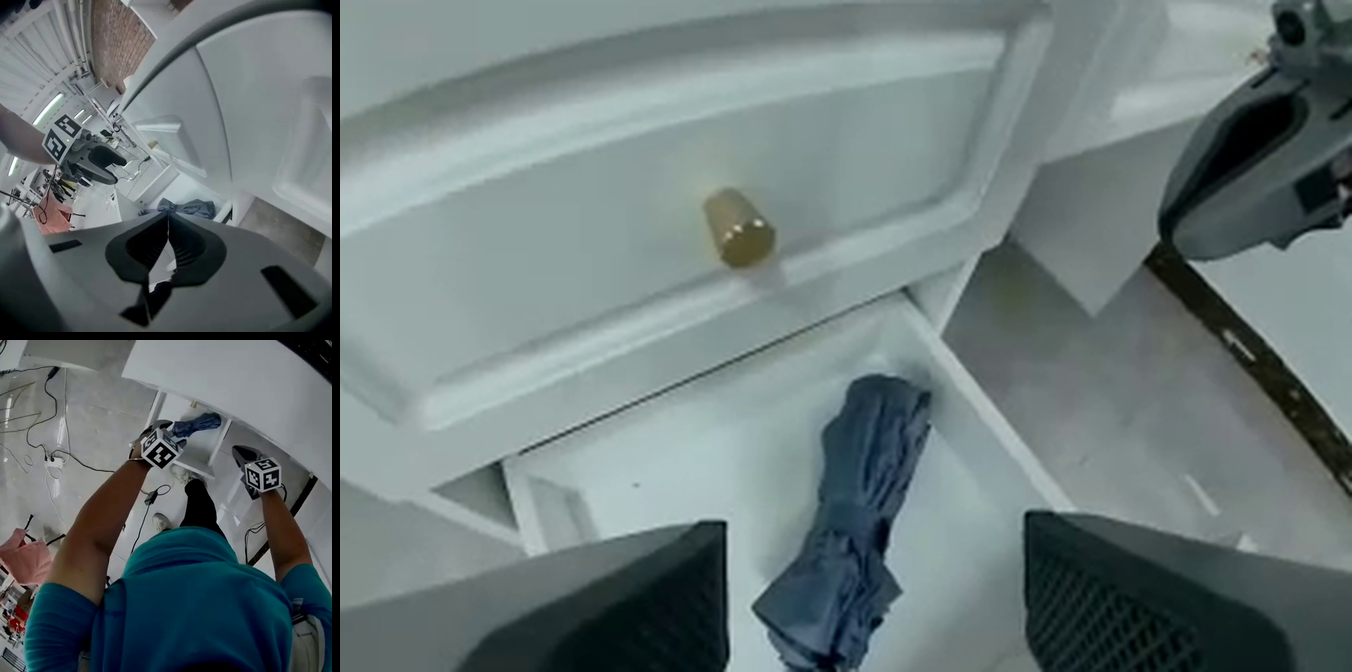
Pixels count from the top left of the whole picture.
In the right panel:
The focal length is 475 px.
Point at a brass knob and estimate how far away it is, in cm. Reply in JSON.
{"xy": [739, 233], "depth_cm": 15.0}
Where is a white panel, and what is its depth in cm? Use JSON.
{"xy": [507, 209], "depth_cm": 11.4}
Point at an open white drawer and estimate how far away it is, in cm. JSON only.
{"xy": [982, 585], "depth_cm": 36.1}
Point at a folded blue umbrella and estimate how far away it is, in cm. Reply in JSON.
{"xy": [844, 554], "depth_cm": 28.9}
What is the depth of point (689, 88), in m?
0.123
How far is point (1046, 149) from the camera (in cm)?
26.2
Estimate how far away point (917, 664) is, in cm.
32.4
